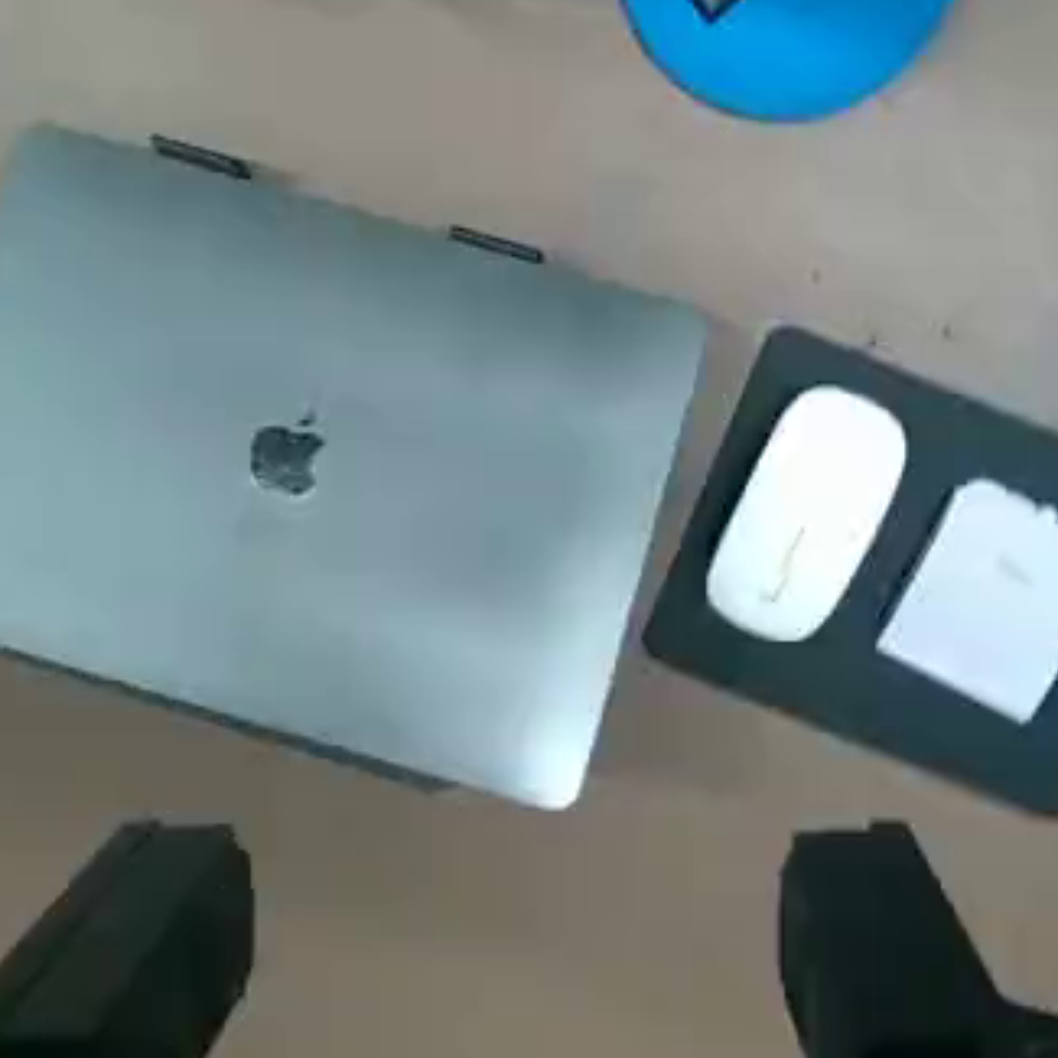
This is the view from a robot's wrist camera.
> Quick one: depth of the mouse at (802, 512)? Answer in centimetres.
Roughly 53.0 centimetres from the viewpoint.
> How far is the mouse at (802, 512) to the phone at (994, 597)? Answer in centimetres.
9.1 centimetres or so.
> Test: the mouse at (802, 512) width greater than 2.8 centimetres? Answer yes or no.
yes
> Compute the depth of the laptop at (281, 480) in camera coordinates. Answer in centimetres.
It's roughly 51.1 centimetres from the lens.
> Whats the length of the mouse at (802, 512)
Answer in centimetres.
Looks like 11.4 centimetres.
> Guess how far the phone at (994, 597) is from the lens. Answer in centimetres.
Depth: 53.6 centimetres.
